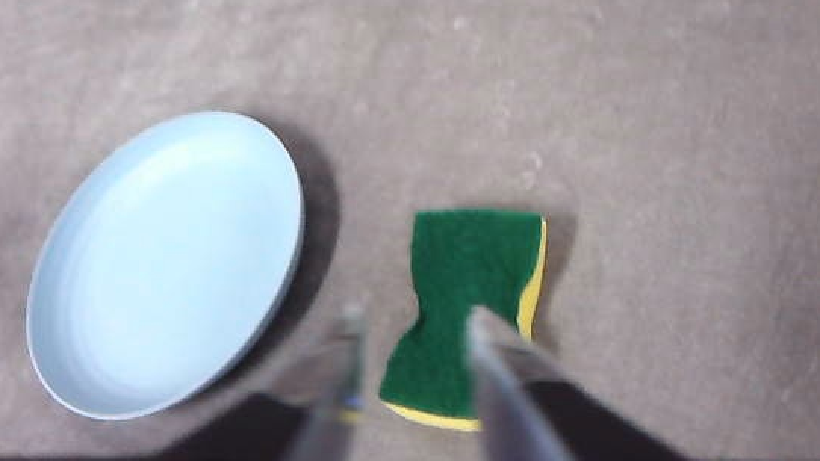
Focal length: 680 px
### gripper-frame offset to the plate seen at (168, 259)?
left by 0.162 m, down by 0.127 m, forward by 0.286 m

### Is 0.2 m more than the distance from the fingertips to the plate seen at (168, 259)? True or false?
false

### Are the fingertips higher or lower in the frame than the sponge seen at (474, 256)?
lower

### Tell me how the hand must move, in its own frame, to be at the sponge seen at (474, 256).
right by 0.028 m, down by 0.072 m, forward by 0.179 m

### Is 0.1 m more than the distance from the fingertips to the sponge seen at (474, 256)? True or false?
false

